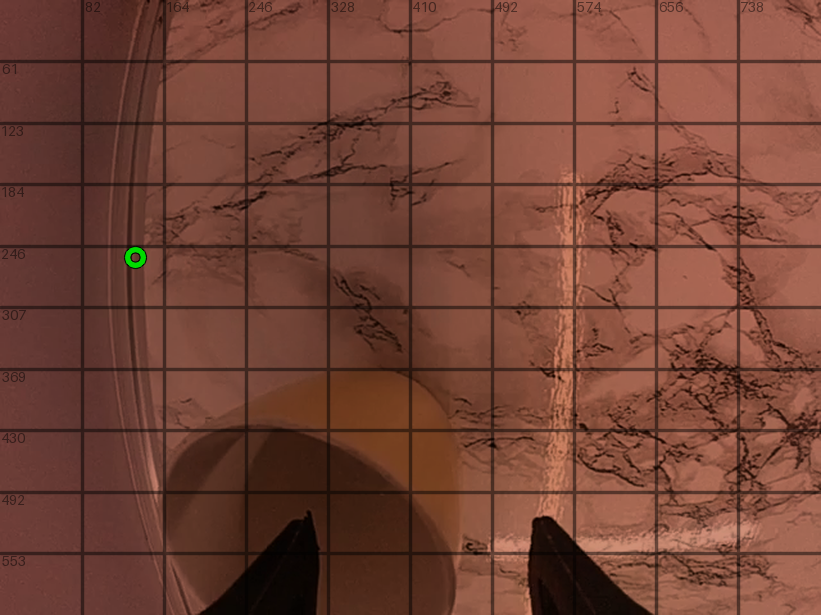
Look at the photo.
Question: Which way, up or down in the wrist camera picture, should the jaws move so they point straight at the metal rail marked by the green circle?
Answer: Up.

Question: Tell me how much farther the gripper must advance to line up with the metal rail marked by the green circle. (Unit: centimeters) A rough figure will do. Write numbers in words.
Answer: Fourteen centimetres.

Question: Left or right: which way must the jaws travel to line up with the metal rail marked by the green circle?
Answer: Left.

